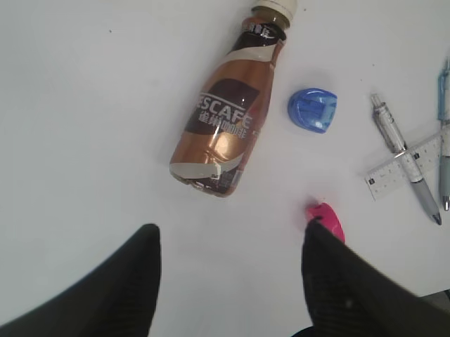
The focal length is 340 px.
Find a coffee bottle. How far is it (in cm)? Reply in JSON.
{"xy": [229, 119], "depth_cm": 25.2}
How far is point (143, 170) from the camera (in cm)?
30.4
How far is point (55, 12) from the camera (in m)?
0.278
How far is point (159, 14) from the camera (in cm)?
28.9
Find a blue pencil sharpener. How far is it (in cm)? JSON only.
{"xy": [313, 110], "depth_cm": 30.2}
